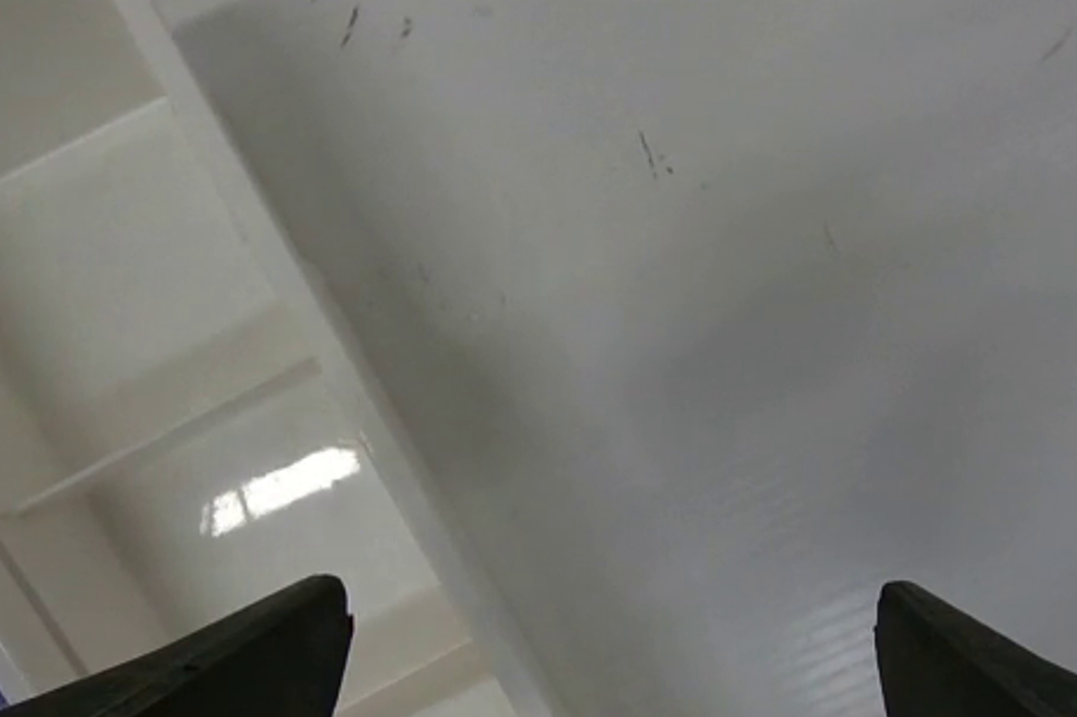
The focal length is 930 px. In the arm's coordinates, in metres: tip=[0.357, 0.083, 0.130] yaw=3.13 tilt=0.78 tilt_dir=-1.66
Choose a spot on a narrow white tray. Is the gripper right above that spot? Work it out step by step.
Narrow white tray: at (114, 501)
Spot straight below the gripper: (594, 513)
Offset right in the image ≈ -0.128 m
Offset up in the image ≈ 0.006 m
Image right, in the arm's axes = (cos(yaw), sin(yaw)) = (cos(3.13), sin(3.13)) = (-1.000, 0.012)
Image up, in the arm's axes = (-sin(yaw), cos(yaw)) = (-0.012, -1.000)
Move = offset right × image right + offset up × image up = -0.128 × (-1.000, 0.012) + 0.006 × (-0.012, -1.000) = (0.128, -0.008) m
Goal = tip + move = (0.357, 0.083) + (0.128, -0.008) = (0.485, 0.075) m
Length of the move = √(0.128² + (-0.008)²) = 0.128 m
Lined up (within 0.02 m)? 0.128 ≥ 0.02, so no
